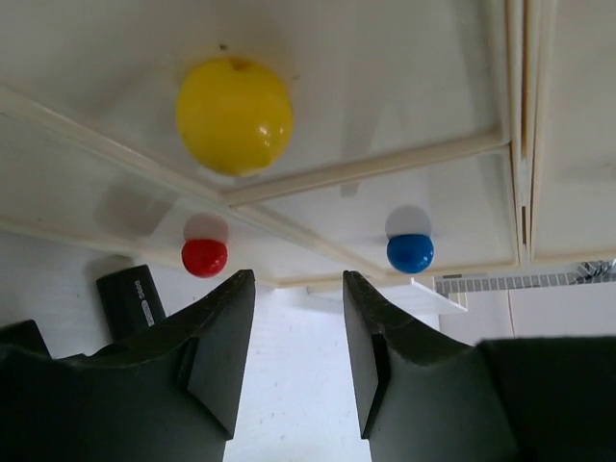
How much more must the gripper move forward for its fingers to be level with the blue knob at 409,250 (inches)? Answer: 0.4 inches.
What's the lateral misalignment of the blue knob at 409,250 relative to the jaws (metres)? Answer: 0.046 metres right.
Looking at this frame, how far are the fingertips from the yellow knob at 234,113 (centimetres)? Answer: 9.8 centimetres.
